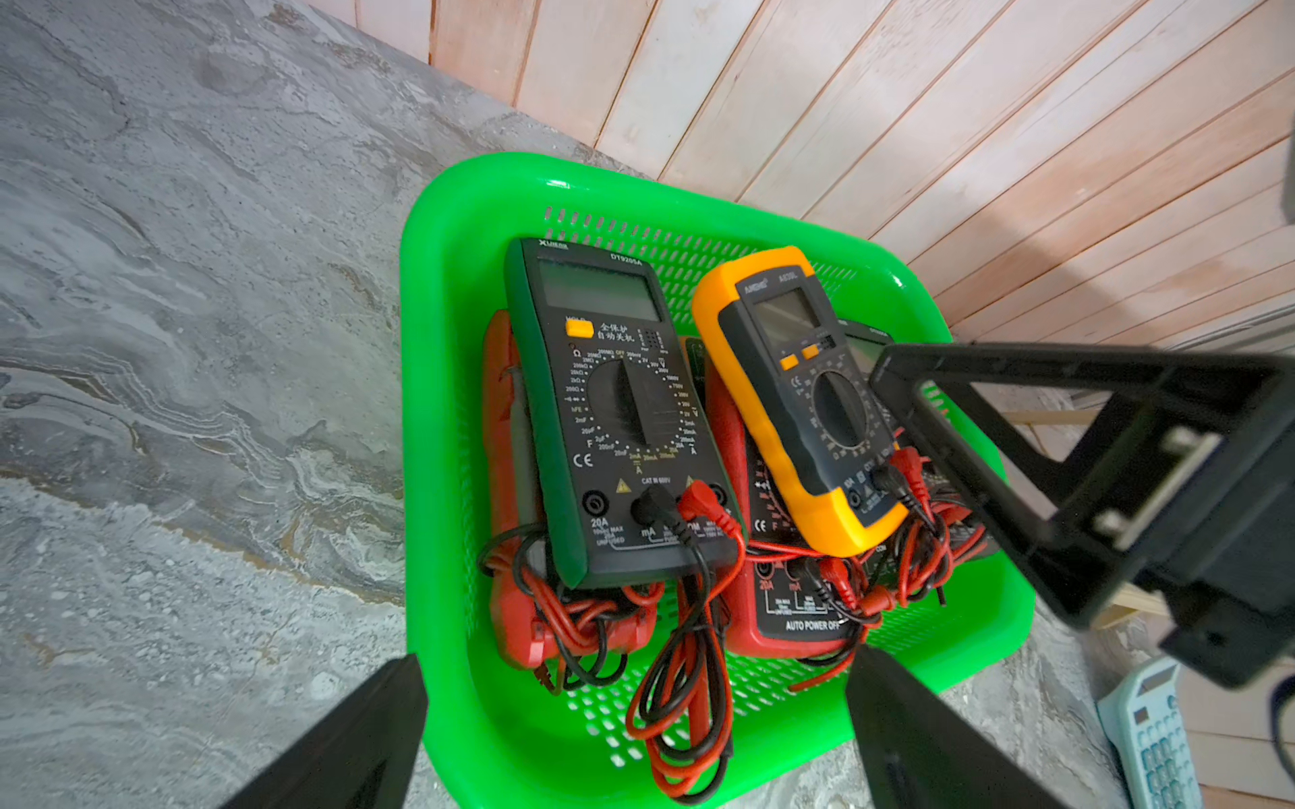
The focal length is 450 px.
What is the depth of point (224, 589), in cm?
19.3
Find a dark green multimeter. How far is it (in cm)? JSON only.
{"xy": [622, 431], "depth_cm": 18.8}
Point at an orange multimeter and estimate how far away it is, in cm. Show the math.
Position in the image: (775, 341)
Edges: (736, 260), (874, 546)
Span in pixels = √((874 - 736)² + (546 - 260)²) = 318 px
Actual span ≈ 13.6 cm
Depth = focal length × actual span / span in pixels = 450 × 13.6 / 318 = 19.2 cm
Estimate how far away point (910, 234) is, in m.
0.461
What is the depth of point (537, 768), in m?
0.147
